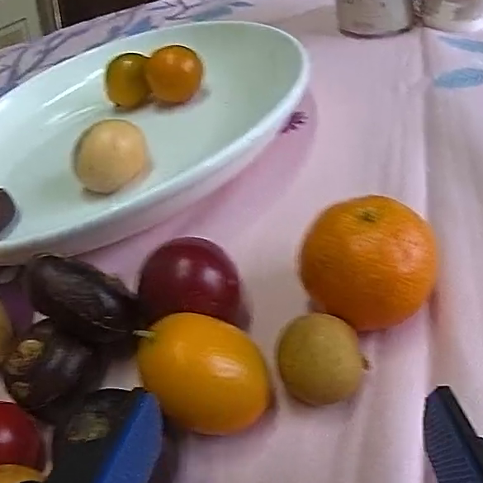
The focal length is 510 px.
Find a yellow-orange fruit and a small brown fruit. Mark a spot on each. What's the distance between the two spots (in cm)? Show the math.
Yellow-orange fruit: at (205, 373), depth ≈ 13.8 cm
Small brown fruit: at (320, 361), depth ≈ 14.7 cm
Gap in the image plane ≈ 3.3 cm
Depth gap = 14.7 - 13.8 = 0.9 cm
Distance = sqrt(gap in the image plane^2 + depth gap^2) = sqrt(3.3^2 + 0.9^2) = 3.4 cm
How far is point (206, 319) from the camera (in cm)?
14.9
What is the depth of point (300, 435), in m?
0.152
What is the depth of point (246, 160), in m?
0.223
